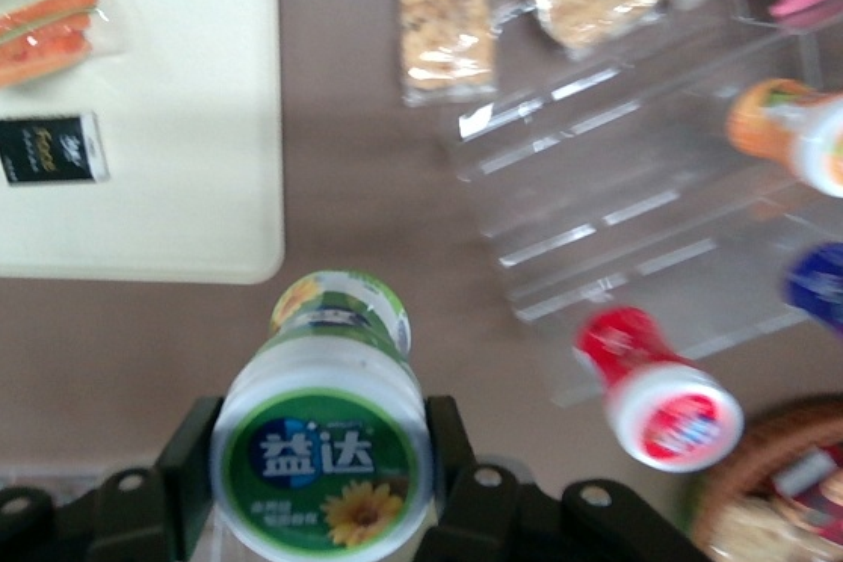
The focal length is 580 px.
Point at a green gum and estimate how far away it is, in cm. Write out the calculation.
Location: (318, 452)
Endpoints: (210, 444), (424, 404)
Span in pixels = sqrt((424 - 210)^2 + (444 - 404)^2) = 218 px
Actual span ≈ 5.0 cm
Depth = focal length * actual span / span in pixels = 580 * 5.0 / 218 = 13.3 cm
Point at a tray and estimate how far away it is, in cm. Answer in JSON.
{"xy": [201, 127], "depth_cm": 47.4}
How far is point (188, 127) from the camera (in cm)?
47.4
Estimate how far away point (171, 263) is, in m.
0.517
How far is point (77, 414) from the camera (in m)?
0.578
